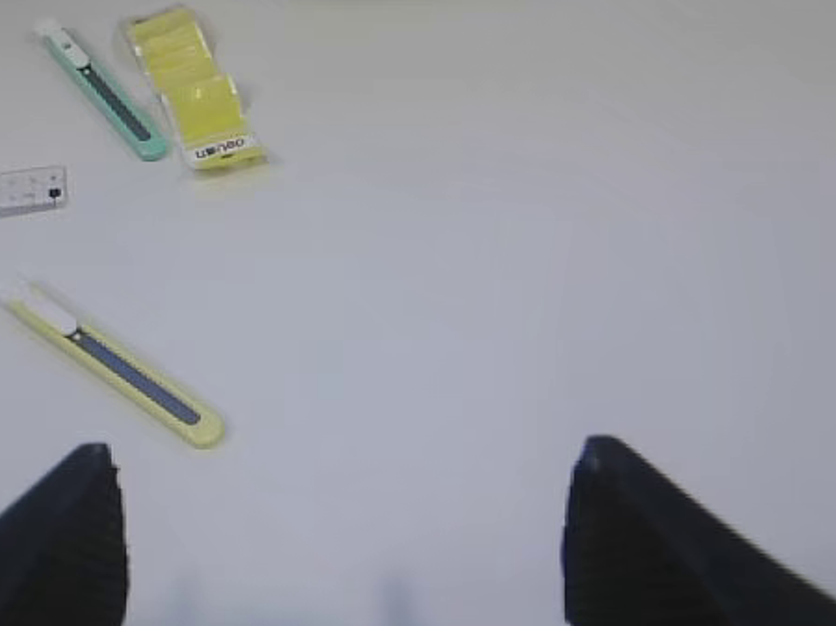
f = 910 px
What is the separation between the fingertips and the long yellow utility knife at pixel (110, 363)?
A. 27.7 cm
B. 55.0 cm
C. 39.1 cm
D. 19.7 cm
A. 27.7 cm
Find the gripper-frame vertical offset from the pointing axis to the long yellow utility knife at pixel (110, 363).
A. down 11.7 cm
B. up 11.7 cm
A. down 11.7 cm
